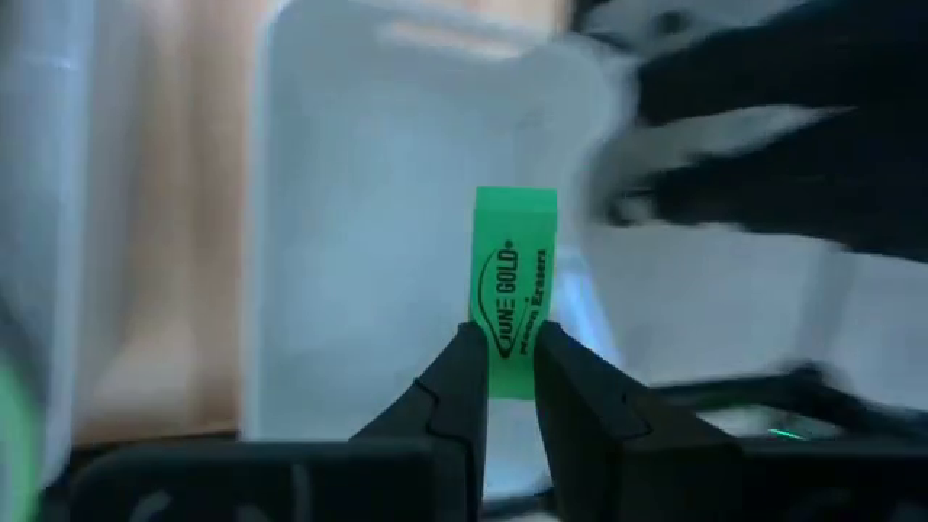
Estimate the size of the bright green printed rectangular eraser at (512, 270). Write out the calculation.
Actual span: about 4.6 cm
Edge pixels: (506, 397), (516, 187)
Span in pixels = sqrt((516 - 506)^2 + (397 - 187)^2) = 210 px
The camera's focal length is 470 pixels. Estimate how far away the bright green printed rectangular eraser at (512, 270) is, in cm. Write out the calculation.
Distance from the camera = focal length * actual span / span in pixels = 470 * 4.6 / 210 = 10.3 cm
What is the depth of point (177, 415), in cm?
23.8
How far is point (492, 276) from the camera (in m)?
0.101
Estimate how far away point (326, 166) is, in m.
0.237
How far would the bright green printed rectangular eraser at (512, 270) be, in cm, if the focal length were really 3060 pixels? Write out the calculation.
Distance from the camera = focal length * actual span / span in pixels = 3060 * 4.6 / 210 = 67.0 cm
